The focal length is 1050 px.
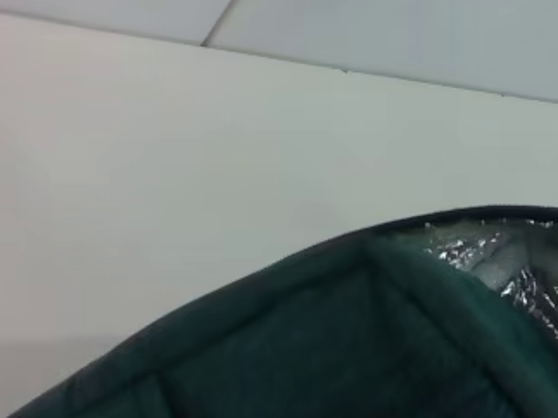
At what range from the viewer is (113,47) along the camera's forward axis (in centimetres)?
49.4

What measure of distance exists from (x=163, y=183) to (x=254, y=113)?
0.270 ft

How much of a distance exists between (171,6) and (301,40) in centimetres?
8.1

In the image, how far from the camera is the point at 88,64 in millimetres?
479

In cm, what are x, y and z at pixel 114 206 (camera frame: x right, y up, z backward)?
(-6.6, 0.1, -43.6)

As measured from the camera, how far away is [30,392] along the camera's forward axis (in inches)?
14.33

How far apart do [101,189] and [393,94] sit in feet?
0.722

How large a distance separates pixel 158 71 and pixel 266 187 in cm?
7.3

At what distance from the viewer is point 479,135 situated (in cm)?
62.6

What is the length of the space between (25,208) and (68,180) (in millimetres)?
26

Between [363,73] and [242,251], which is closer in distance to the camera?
[242,251]

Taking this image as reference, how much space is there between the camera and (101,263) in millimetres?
415

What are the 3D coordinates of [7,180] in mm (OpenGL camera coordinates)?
(-102, 10, -415)

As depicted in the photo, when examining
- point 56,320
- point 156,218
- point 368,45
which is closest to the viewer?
point 56,320

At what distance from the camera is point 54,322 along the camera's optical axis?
1.269 feet

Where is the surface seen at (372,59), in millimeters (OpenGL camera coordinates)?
(52, 83, -586)

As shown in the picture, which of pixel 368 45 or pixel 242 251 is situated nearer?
pixel 242 251

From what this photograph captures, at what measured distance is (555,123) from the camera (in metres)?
0.687

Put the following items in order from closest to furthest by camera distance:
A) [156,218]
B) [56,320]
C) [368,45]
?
[56,320] → [156,218] → [368,45]

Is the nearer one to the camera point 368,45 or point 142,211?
point 142,211

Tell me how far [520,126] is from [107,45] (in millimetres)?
286

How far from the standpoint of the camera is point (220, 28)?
1.715 ft

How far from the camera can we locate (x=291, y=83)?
0.554 metres
